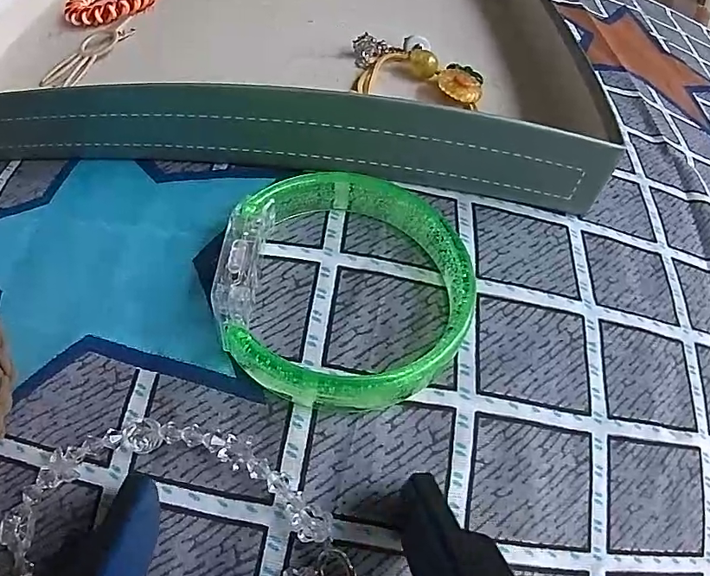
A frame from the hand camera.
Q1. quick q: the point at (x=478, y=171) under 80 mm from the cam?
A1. nope

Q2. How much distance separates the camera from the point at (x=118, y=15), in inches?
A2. approx. 9.2 in

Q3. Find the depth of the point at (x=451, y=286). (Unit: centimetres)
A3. approx. 15.6 cm

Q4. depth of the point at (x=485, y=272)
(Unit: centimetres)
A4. approx. 16.6 cm

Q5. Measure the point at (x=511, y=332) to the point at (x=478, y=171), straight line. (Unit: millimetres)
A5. approx. 57 mm

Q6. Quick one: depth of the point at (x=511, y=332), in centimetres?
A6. approx. 15.6 cm

